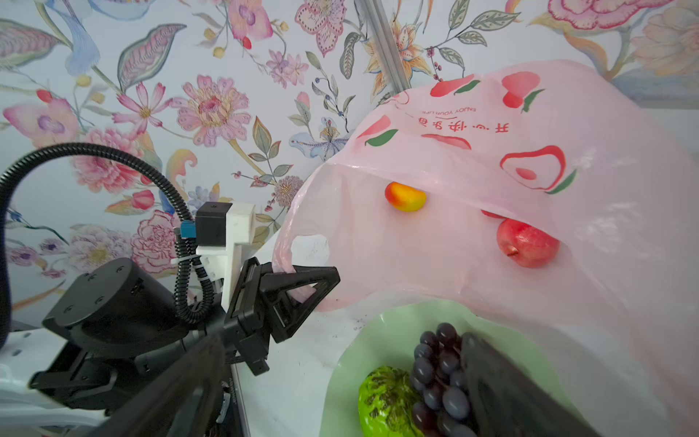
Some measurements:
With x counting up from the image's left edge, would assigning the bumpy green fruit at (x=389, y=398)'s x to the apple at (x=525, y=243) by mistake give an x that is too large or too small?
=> too small
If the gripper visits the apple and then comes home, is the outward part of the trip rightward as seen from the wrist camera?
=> yes
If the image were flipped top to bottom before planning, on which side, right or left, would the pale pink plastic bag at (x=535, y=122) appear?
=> right
